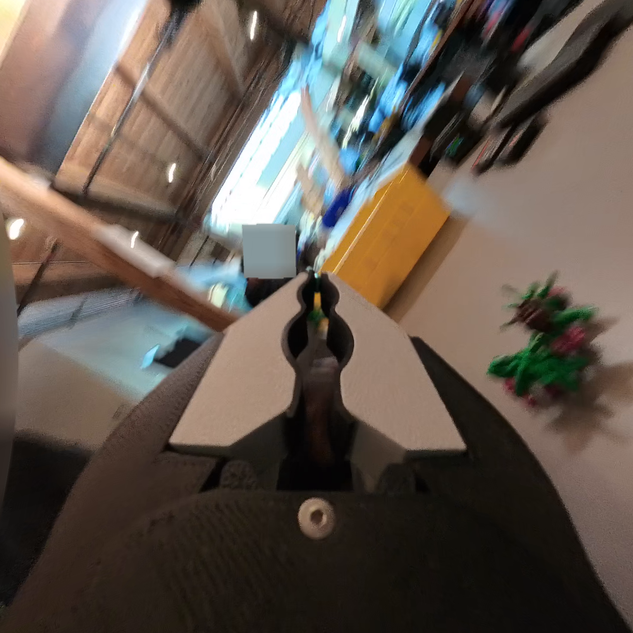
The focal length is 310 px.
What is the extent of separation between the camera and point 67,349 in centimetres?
404.3

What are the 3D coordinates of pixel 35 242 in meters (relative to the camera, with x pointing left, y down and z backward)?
(3.185, -0.858, -3.558)

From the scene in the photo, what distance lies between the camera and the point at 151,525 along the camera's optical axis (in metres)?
0.051

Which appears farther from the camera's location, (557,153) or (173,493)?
(557,153)

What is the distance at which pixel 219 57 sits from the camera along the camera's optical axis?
434.4 cm

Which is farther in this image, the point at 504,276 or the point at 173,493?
the point at 504,276

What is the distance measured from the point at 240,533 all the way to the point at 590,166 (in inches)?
13.94

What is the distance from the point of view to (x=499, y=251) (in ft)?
1.005

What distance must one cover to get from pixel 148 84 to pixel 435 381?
4.903 m

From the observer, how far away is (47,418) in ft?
12.476

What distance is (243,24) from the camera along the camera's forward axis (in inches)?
179.78

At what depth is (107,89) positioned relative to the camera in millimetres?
3167

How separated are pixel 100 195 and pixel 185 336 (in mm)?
3249

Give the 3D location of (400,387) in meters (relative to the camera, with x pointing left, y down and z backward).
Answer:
(-0.021, 0.017, -0.078)

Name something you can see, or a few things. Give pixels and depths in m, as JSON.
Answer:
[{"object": "yellow bin", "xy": [386, 236], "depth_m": 0.463}]

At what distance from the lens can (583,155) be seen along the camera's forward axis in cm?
26.7

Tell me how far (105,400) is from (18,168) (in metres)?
2.836

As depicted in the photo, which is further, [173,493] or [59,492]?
[59,492]
